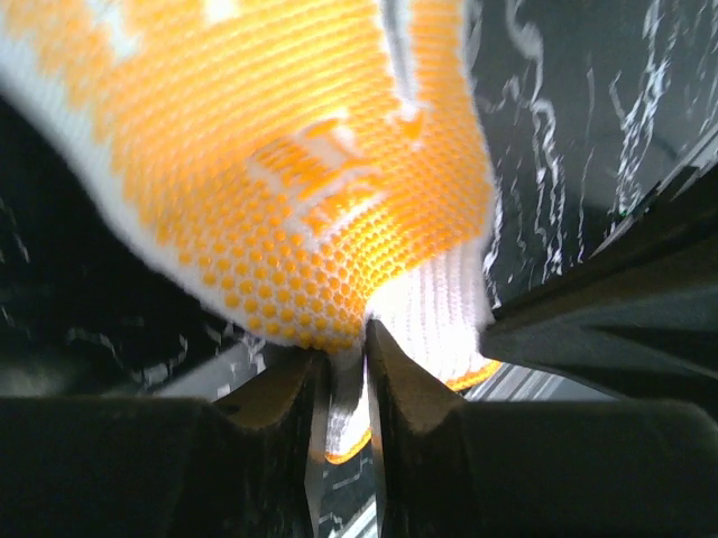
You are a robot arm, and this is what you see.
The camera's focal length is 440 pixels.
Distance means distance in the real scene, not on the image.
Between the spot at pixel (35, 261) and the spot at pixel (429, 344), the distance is 0.115 m.
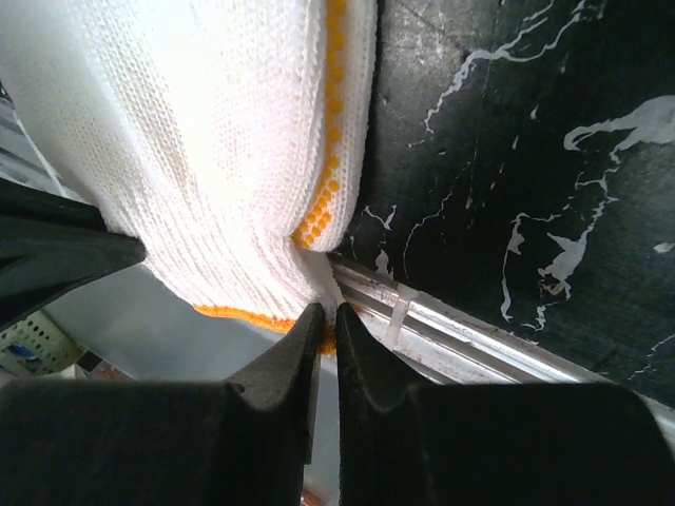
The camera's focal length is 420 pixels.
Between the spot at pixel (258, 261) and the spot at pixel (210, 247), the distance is 0.021 m.
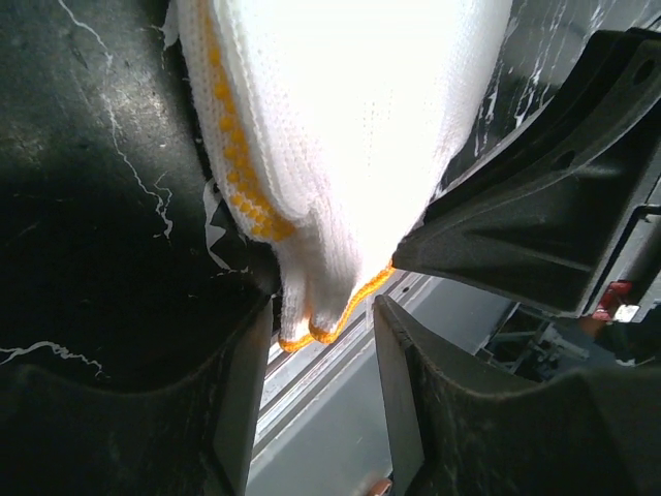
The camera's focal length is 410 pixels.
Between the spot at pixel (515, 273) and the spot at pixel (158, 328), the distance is 0.145 m.
